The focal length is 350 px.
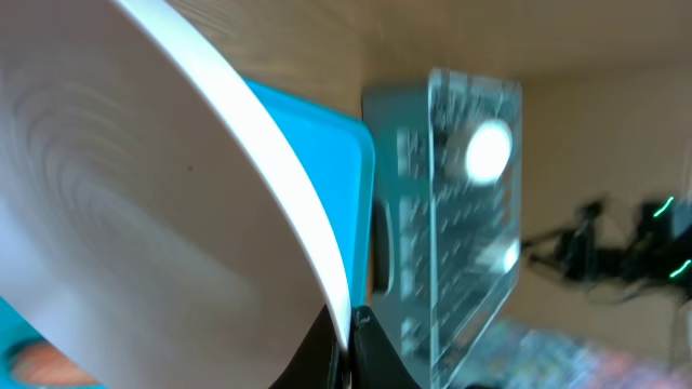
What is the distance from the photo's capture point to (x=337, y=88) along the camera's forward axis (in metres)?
0.46

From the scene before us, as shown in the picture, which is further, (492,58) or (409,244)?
(492,58)

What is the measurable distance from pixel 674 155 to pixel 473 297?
2.134ft

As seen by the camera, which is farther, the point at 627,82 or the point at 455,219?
the point at 627,82

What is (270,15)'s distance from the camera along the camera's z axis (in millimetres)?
369

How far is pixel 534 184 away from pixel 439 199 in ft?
2.08

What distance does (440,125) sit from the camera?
500mm

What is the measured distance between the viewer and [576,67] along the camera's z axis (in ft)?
3.08

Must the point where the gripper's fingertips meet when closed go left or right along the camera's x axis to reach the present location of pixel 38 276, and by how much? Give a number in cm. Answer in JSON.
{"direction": "left", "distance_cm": 12.0}

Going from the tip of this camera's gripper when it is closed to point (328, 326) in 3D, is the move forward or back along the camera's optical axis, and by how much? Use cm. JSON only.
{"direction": "back", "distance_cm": 1.8}

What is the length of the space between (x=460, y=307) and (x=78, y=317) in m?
0.60

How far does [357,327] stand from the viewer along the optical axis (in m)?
0.08

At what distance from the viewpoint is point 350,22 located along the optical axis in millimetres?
472

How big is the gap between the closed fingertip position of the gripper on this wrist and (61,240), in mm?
114

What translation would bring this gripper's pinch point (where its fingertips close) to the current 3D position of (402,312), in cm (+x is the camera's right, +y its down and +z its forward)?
(8.6, 14.6, 44.4)

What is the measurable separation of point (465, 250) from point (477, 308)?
5.94 inches

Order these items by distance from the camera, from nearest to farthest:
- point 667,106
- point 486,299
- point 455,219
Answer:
point 455,219
point 486,299
point 667,106

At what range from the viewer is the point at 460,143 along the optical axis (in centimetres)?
55.6

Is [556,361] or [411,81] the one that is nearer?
[411,81]

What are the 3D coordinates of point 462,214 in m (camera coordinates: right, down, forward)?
(0.202, 0.033, 0.617)

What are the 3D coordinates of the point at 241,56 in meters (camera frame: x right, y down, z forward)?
(-0.104, -0.137, 0.345)

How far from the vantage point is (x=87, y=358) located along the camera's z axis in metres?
0.15

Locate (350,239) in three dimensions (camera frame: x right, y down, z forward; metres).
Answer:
(0.005, 0.062, 0.501)

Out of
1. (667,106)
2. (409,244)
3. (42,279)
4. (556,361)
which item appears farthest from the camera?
(556,361)

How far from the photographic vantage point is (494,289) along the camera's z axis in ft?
2.55

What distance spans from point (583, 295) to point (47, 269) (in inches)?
43.93

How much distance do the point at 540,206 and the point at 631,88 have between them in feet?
1.22
